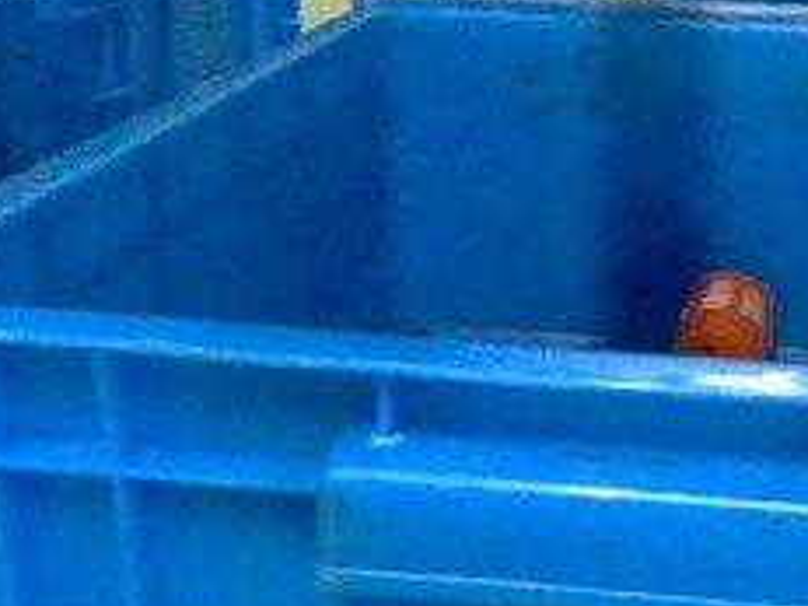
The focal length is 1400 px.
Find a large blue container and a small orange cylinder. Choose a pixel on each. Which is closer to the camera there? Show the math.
Large blue container: at (341, 555), depth ≈ 25.7 cm
Small orange cylinder: at (729, 310), depth ≈ 63.5 cm
Compare the depths: 25.7 < 63.5
Answer: large blue container
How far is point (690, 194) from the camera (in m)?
0.676
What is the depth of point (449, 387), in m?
0.254
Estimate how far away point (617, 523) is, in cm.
24.8
